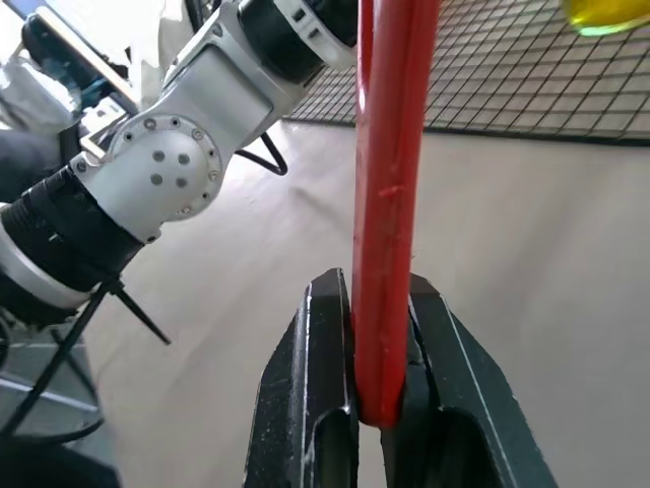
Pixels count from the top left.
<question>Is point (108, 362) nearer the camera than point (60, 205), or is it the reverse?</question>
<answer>Point (60, 205)</answer>
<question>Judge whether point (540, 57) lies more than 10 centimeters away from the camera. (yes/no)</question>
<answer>Yes</answer>
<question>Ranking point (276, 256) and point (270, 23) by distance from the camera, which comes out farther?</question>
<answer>Point (276, 256)</answer>
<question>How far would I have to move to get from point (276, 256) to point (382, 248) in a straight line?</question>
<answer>23.8 centimeters</answer>
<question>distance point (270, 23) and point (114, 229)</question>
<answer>12.8 centimeters</answer>
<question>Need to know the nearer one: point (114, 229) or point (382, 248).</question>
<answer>Point (382, 248)</answer>
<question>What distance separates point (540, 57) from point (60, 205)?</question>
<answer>28.1 centimeters</answer>
